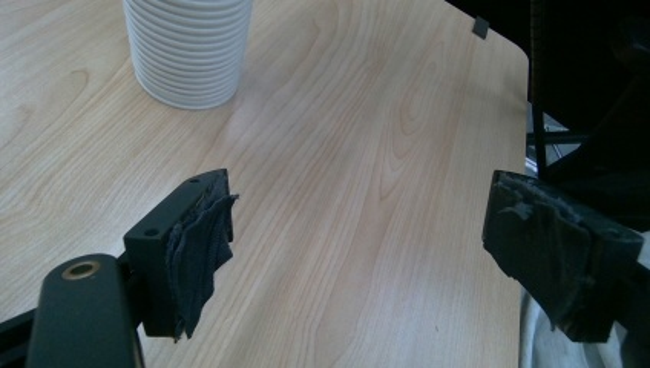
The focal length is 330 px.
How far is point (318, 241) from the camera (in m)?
0.216
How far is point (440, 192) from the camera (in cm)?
27.4
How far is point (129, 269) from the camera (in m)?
0.066
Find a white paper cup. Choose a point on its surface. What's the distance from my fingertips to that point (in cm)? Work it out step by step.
Where the fingertips would meet: pixel (353, 206), depth ≈ 11.4 cm
White paper cup: pixel (187, 34), depth ≈ 18.4 cm
Ahead = object depth − fingertip depth = 18.4 − 11.4 = 7.0 cm
Right of the fingertips ≈ -8.6 cm
Down from the fingertips ≈ -9.1 cm
Distance = √(ahead² + right² + down²) = √(7.0² + (-8.6)² + (-9.1)²) = 14.3 cm
